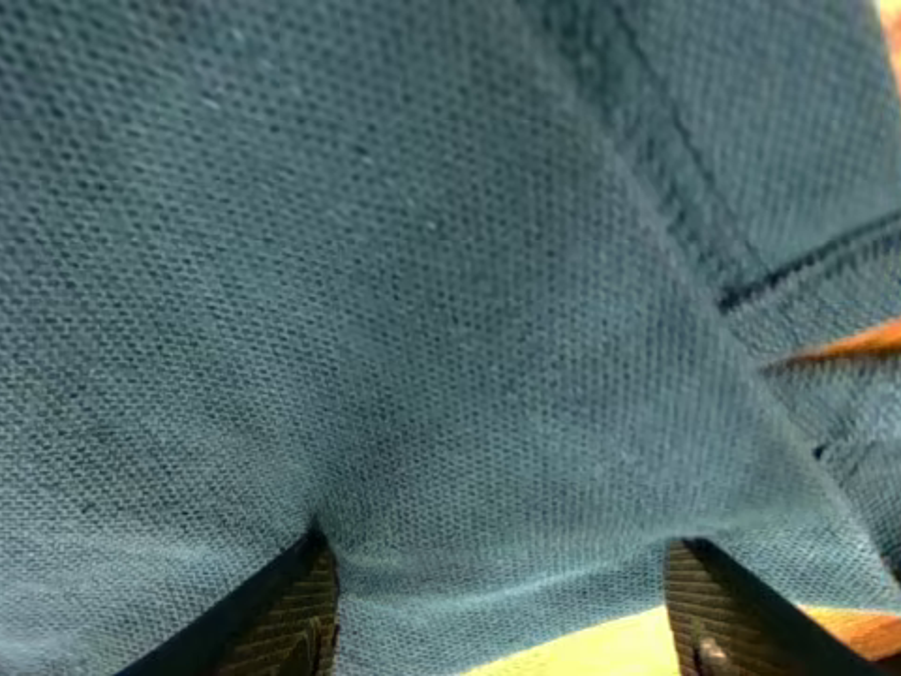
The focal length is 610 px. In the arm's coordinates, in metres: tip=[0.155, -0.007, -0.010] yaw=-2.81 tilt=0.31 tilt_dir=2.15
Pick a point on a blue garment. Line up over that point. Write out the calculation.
Blue garment: at (389, 263)
Going straight down, the gripper lands at: (513, 559)
Error right in the image ≈ -0.011 m
Error up in the image ≈ 0.056 m
Image right, in the arm's axes = (cos(yaw), sin(yaw)) = (cos(-2.81), sin(-2.81)) = (-0.946, -0.326)
Image up, in the arm's axes = (-sin(yaw), cos(yaw)) = (0.326, -0.946)
Move = error right × image right + error up × image up = -0.011 × (-0.946, -0.326) + 0.056 × (0.326, -0.946) = (0.029, -0.049) m
New position = tip + move = (0.155, -0.007) + (0.029, -0.049) = (0.184, -0.056) m
Length of the move = √(0.029² + (-0.049)²) = 0.057 m
Lined up before moving (within 0.02 m)? 0.057 ≥ 0.02, so no
